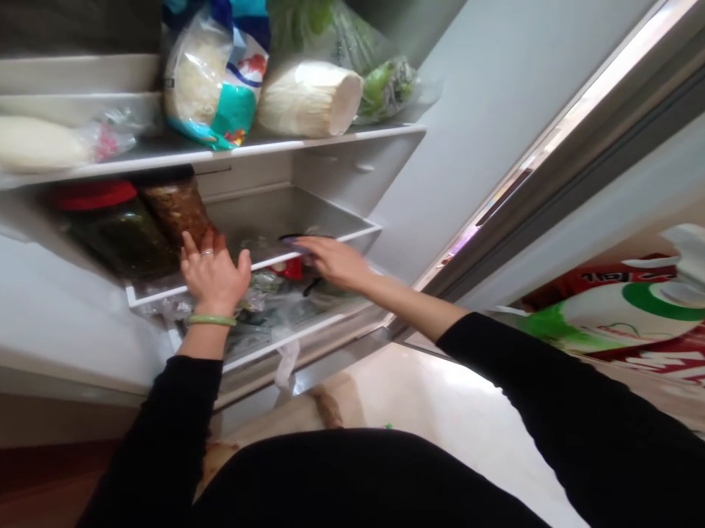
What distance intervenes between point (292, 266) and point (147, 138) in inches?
15.27

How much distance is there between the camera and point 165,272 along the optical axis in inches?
11.20

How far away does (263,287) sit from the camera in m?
0.47

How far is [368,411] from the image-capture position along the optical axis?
1.27 meters

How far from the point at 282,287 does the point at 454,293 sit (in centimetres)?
36.5

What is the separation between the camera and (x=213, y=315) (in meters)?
0.28

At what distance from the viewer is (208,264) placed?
28.7 cm

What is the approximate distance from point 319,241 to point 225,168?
1.183ft

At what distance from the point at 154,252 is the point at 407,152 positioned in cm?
44.0

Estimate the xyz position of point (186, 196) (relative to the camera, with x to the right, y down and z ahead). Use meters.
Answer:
(-0.234, -0.131, 0.279)

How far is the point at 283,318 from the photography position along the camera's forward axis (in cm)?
51.7

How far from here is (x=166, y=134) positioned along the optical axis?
0.22m

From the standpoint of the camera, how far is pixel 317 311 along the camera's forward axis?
55.1 centimetres

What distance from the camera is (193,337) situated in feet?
0.86

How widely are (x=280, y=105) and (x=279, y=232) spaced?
1.531 ft

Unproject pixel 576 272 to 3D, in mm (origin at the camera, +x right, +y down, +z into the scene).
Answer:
(284, 16, 398)

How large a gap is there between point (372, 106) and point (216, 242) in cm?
32.6

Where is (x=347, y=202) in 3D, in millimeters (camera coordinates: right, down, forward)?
(-15, -191, 552)
